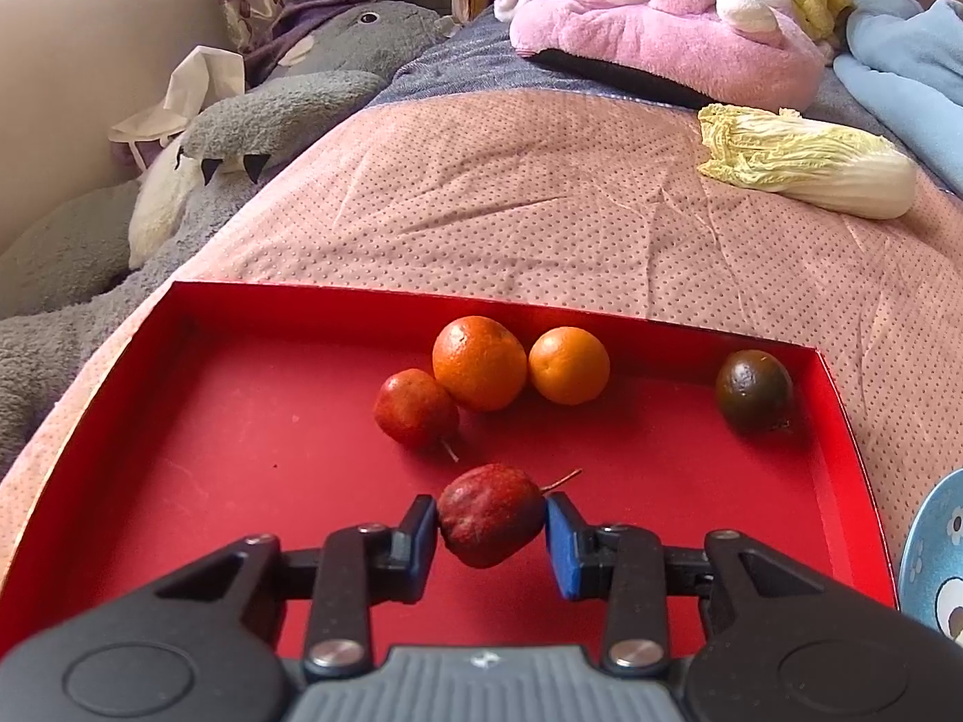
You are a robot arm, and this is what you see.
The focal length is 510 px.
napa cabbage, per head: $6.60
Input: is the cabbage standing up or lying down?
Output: the cabbage is lying on its side.
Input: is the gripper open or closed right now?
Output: closed around a red fruit
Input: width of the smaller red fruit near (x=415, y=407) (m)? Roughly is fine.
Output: 0.03 m
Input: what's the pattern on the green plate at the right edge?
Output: the plate is blue, with white flowers
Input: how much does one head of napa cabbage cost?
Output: a head of napa cabbage costs $6.60.
